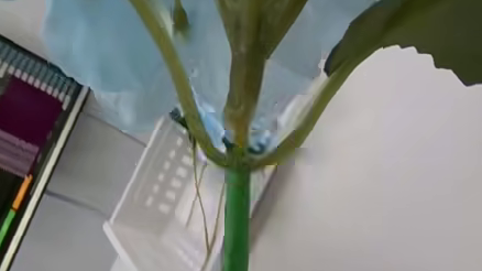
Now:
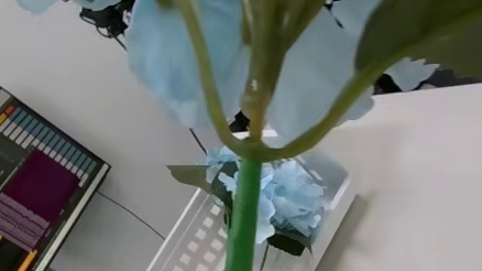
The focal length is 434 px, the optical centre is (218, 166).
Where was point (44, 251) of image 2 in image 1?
[39, 175]
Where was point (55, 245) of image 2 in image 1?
[48, 168]
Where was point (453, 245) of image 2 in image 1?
[380, 151]
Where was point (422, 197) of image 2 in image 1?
[359, 108]
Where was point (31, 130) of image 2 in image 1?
[4, 57]
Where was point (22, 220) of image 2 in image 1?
[12, 149]
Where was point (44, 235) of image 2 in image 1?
[36, 160]
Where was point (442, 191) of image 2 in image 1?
[376, 101]
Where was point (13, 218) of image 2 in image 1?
[3, 147]
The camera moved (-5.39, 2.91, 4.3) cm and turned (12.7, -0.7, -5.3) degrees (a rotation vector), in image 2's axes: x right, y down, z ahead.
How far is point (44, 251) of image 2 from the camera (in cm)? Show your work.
Same point in image 1: (39, 175)
Lens distortion: small
Without the rotation = (39, 175) rotated by (-12.7, 0.7, 5.3) degrees = (36, 256)
Shift in x = 36 - 44 = -8 px, too small to triangulate
Estimated depth ~ 182.1 cm
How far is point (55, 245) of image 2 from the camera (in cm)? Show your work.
Same point in image 1: (48, 168)
Lens distortion: small
Without the rotation = (48, 168) rotated by (-12.7, 0.7, 5.3) degrees = (46, 250)
Shift in x = 46 - 55 = -9 px, too small to triangulate
Estimated depth ~ 185.9 cm
